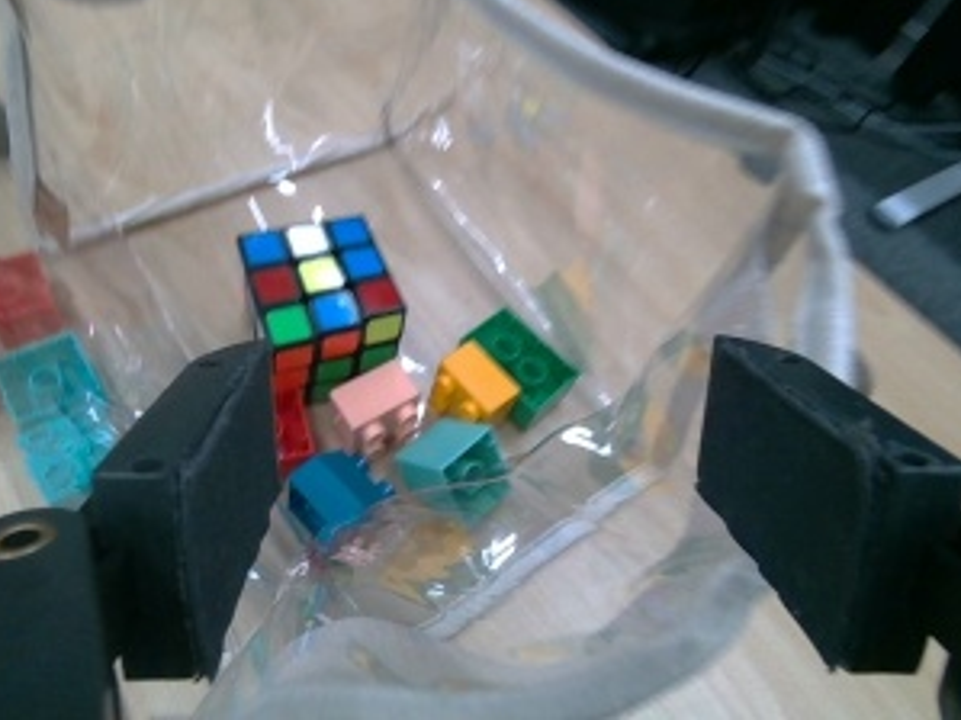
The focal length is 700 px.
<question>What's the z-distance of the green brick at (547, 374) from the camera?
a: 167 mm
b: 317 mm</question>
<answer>b</answer>
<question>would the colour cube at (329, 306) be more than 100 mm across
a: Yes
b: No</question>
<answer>b</answer>
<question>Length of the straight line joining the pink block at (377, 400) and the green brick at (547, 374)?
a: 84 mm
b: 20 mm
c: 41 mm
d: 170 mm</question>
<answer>a</answer>
